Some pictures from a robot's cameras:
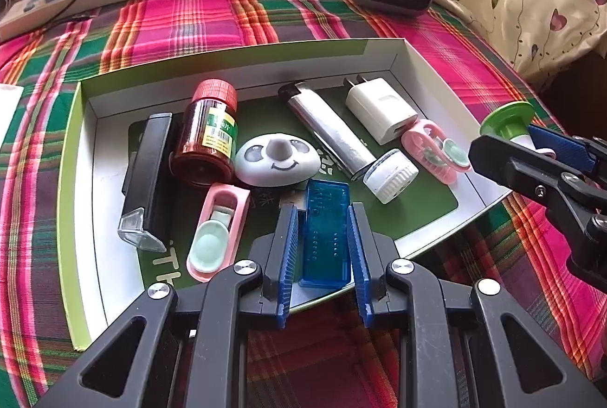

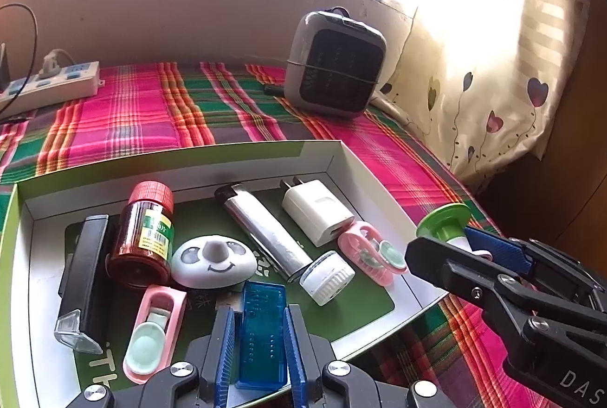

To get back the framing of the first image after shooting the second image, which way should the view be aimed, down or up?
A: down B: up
A

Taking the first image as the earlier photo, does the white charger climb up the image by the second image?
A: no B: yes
A

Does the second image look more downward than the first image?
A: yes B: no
B

